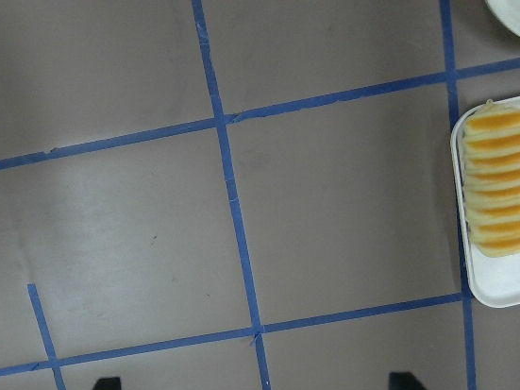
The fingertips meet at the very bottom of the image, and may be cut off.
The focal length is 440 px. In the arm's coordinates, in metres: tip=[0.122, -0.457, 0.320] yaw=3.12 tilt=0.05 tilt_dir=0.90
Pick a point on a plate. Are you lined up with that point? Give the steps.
Plate: pixel (494, 278)
Where the gripper would land: (241, 233)
Offset right in the picture ≈ 0.278 m
Offset up in the picture ≈ -0.055 m
Picture right, in the arm's axes = (cos(yaw), sin(yaw)) = (cos(3.12), sin(3.12)) = (-1.000, 0.022)
Picture up, in the arm's axes = (-sin(yaw), cos(yaw)) = (-0.022, -1.000)
Move = offset right × picture right + offset up × picture up = 0.278 × (-1.000, 0.022) + (-0.055) × (-0.022, -1.000) = (-0.277, 0.061) m
Target = tip + move = (0.122, -0.457) + (-0.277, 0.061) = (-0.155, -0.396) m
Distance to move = √((-0.277)² + 0.061²) = 0.284 m
Lined up (within 0.02 m)? 0.284 ≥ 0.02, so no
